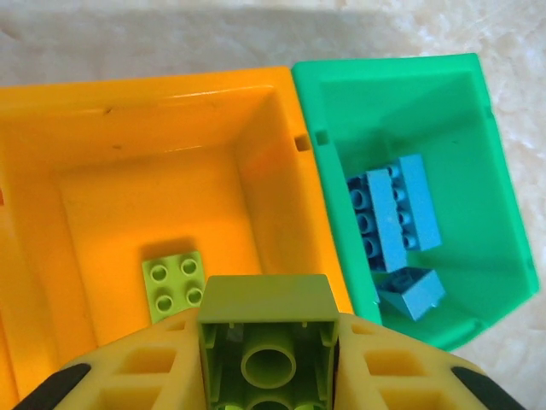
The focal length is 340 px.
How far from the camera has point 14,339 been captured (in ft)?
0.33

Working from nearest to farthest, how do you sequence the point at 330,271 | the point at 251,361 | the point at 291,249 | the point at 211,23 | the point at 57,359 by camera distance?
the point at 251,361 → the point at 57,359 → the point at 330,271 → the point at 291,249 → the point at 211,23

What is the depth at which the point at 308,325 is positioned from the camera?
79 mm

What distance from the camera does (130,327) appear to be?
0.18 m

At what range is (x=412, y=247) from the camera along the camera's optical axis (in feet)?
0.73

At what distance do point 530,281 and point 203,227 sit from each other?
7.38 inches

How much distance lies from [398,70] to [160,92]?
0.382 ft

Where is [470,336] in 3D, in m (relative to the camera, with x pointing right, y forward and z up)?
(0.130, 0.212, -0.082)

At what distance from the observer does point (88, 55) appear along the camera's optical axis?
0.621ft

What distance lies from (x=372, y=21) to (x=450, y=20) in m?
0.09

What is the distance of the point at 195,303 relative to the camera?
0.594 feet

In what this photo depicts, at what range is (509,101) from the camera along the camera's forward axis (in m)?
0.32

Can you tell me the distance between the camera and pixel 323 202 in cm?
14.4

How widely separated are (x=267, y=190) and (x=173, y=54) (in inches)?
4.29

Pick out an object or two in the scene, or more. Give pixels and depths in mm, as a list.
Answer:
- green container (465, 128): 191 mm
- light green lego (264, 301): 79 mm

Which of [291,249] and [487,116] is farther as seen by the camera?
[487,116]

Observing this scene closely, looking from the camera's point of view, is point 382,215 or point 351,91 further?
point 382,215

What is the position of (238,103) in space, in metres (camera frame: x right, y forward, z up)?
(-0.013, 0.151, 0.047)
